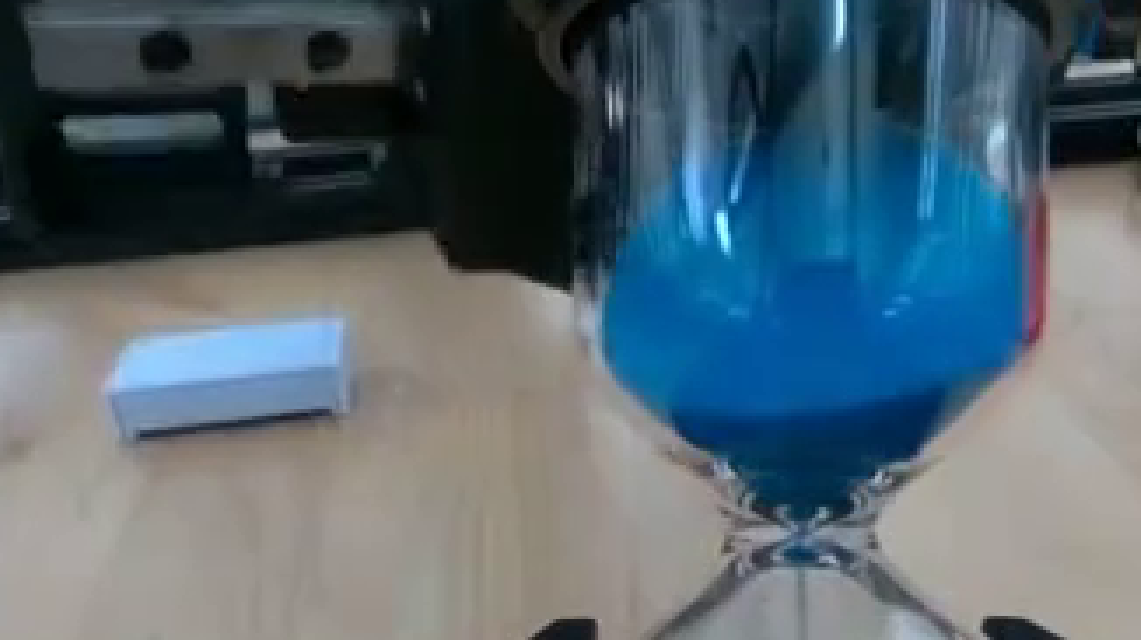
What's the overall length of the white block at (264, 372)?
Around 0.062 m, longest side.
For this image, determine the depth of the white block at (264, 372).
The white block at (264, 372) sits about 0.302 m away.
